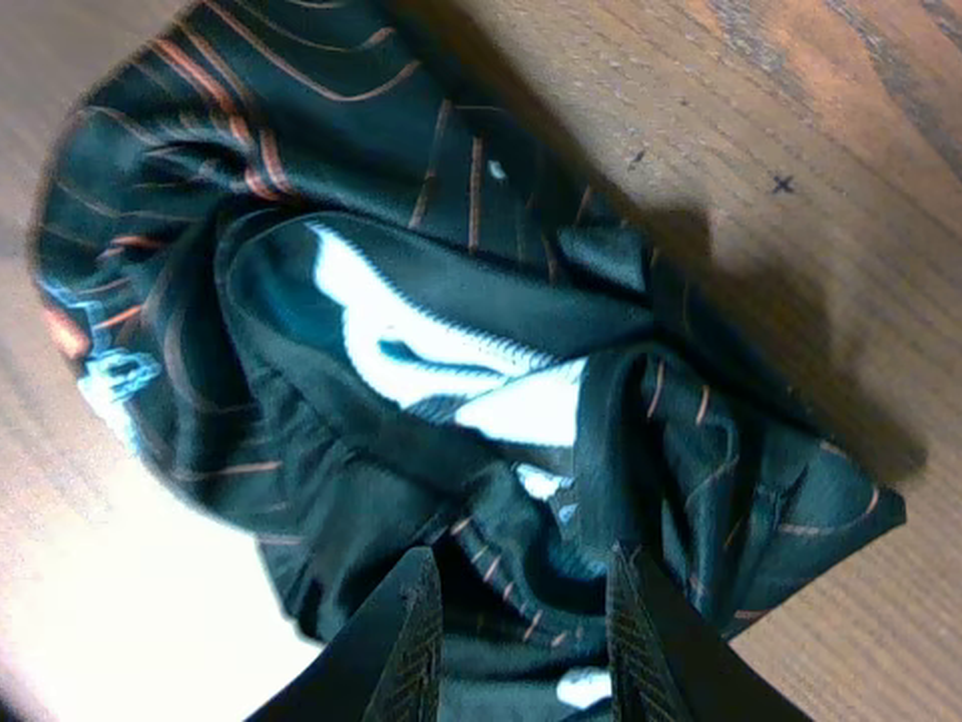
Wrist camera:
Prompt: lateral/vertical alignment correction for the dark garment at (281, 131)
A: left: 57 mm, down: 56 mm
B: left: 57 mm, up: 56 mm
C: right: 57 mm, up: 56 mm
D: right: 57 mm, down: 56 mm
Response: B

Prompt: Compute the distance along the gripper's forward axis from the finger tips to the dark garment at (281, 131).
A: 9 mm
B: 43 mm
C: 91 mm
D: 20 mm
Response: C

